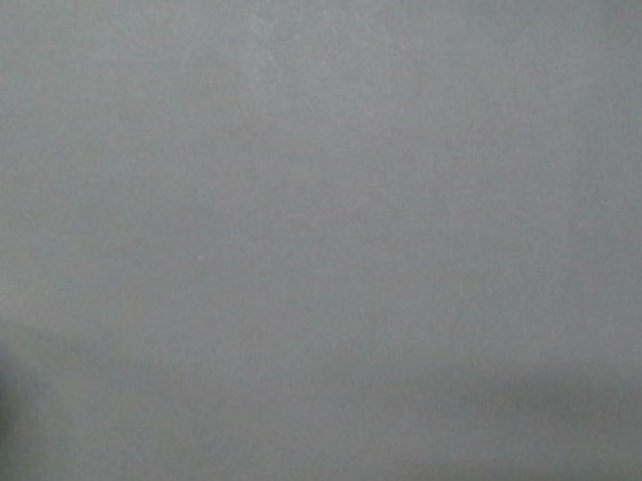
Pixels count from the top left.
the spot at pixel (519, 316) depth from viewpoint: 52.7 centimeters
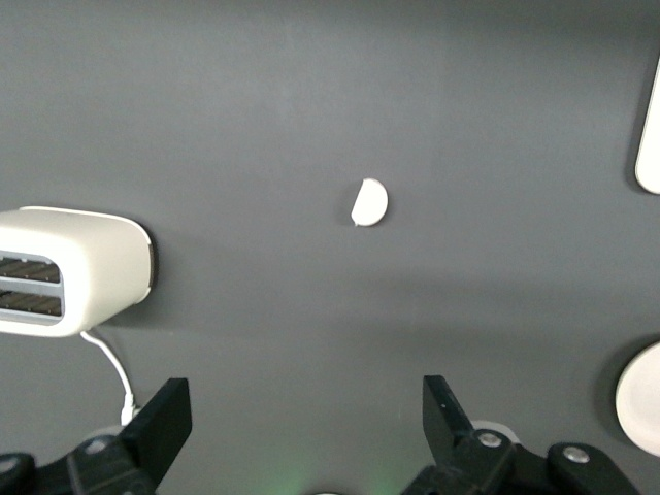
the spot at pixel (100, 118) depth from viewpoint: 57.9 centimeters
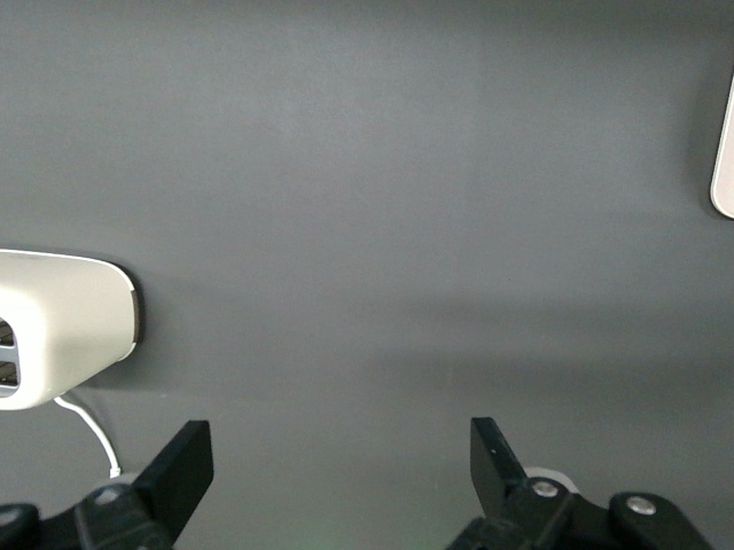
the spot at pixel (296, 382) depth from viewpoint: 58.4 centimeters
